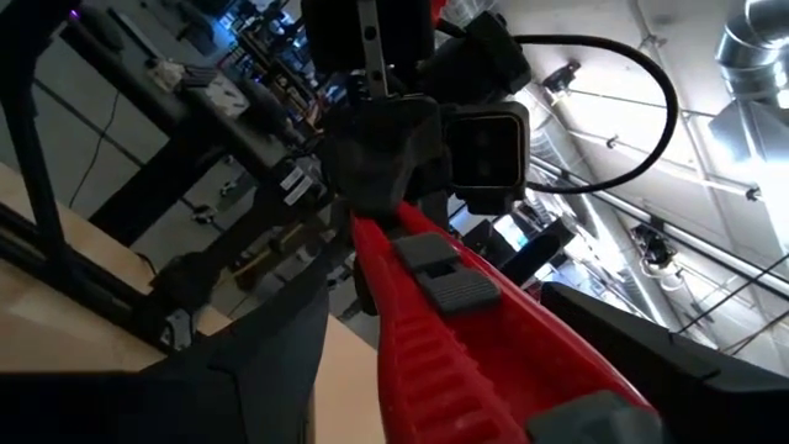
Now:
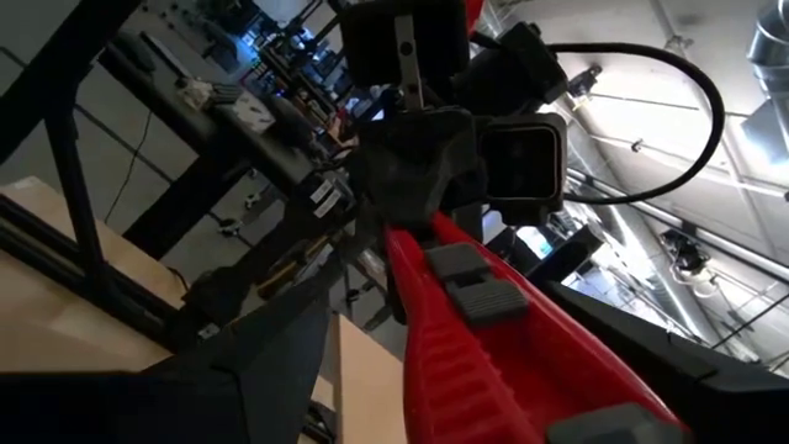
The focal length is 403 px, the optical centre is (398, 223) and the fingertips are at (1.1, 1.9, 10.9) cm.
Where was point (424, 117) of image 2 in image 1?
[389, 105]
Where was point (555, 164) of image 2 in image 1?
[518, 153]
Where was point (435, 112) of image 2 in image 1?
[400, 100]
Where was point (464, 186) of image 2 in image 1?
[429, 175]
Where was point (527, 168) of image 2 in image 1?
[491, 157]
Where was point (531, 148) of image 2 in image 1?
[496, 137]
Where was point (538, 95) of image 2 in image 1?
[503, 85]
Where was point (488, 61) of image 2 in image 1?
[454, 49]
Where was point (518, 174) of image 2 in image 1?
[483, 163]
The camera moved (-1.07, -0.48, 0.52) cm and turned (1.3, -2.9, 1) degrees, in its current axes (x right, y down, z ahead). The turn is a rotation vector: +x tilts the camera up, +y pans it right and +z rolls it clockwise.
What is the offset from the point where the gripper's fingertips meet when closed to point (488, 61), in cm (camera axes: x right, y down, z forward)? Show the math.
Match in image 1: (454, 49)
Lens distortion: small
With the camera's turn undone = (454, 49) rotated by (-1.3, 2.9, -1) degrees = (471, 57)
Parallax in x = 471 − 488 = -17 px
Pixels from centre = 471 − 398 = 73 px
Depth = (focal length × move right − pixels from centre × move ahead) / parallax = (403 × (-1.07) − 73 × 0.52) / (-17) = (-431.21 − 37.96) / (-17) = -469.17 / (-17) = 27.6 cm
Right of the camera = (x − centre x) × depth / focal length = (488 − 398) × 27.6 / 403 = 6.2 cm
Down from the camera = (y − centre y) × depth / focal length = (61 − 223) × 27.6 / 403 = -11.1 cm
Offset = (right, down, depth) − fingertips = (6.2, -11.1, 27.6) − (1.1, 1.9, 10.9) = (5.1, -13.0, 16.7) cm
Between the fingers? no
